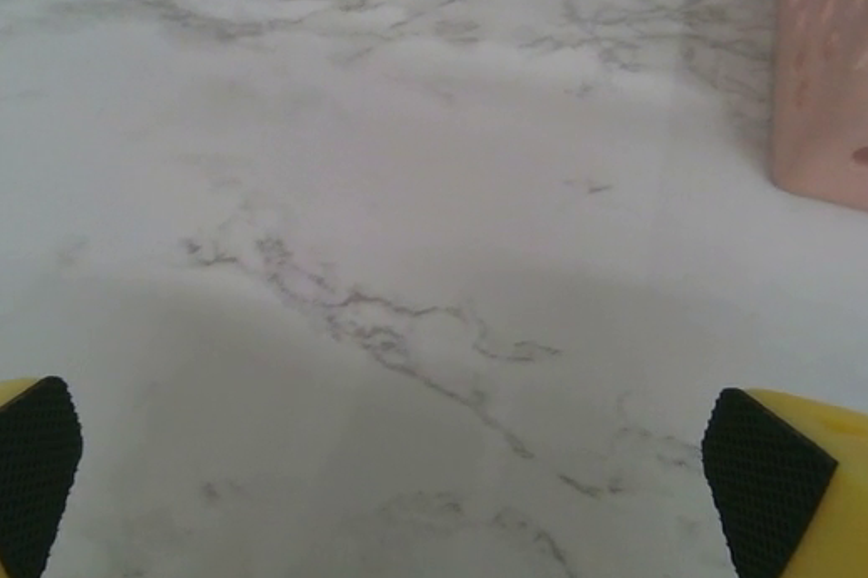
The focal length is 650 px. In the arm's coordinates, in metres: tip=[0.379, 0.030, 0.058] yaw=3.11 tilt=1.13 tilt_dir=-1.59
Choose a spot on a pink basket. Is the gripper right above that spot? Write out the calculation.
Pink basket: pixel (850, 5)
Where the gripper would land: (397, 498)
Offset right in the picture ≈ 0.102 m
Offset up in the picture ≈ 0.095 m
Picture right, in the arm's axes = (cos(yaw), sin(yaw)) = (cos(3.11), sin(3.11)) = (-1.000, 0.032)
Picture up, in the arm's axes = (-sin(yaw), cos(yaw)) = (-0.032, -1.000)
Move = offset right × picture right + offset up × picture up = 0.102 × (-1.000, 0.032) + 0.095 × (-0.032, -1.000) = (-0.105, -0.092) m
New position = tip + move = (0.379, 0.030) + (-0.105, -0.092) = (0.274, -0.062) m
Distance to move = √((-0.105)² + (-0.092)²) = 0.140 m
Lined up (within 0.02 m)? 0.140 ≥ 0.02, so no
